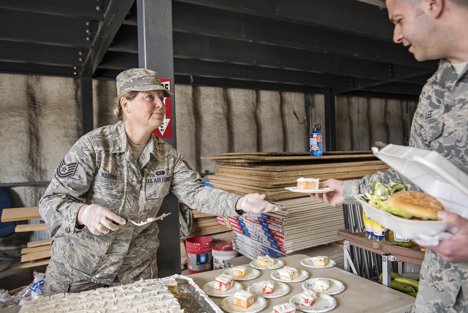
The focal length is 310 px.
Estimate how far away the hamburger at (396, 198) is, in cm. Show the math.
Opposite edges: (365, 193), (438, 220)
Real size: about 28.7 cm
Apparent size = sqrt((438 - 365)^2 + (220 - 193)^2) = 78 px
Depth = focal length * real size / apparent size = 310 * 28.7 / 78 = 114.1 cm
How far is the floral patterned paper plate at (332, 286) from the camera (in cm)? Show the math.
Opposite edges: (303, 281), (344, 289)
Real size: about 26.5 cm
Apparent size = sqrt((344 - 303)^2 + (289 - 281)^2) = 42 px
Depth = focal length * real size / apparent size = 310 * 26.5 / 42 = 195.6 cm
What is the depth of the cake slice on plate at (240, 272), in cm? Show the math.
Opposite edges: (233, 272), (246, 271)
Real size: about 9.4 cm
Apparent size = sqrt((246 - 233)^2 + (272 - 271)^2) = 13 px
Depth = focal length * real size / apparent size = 310 * 9.4 / 13 = 224.2 cm
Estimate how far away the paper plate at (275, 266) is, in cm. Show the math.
Opposite edges: (249, 264), (284, 263)
Real size: about 27.3 cm
Apparent size = sqrt((284 - 249)^2 + (264 - 263)^2) = 35 px
Depth = focal length * real size / apparent size = 310 * 27.3 / 35 = 241.8 cm
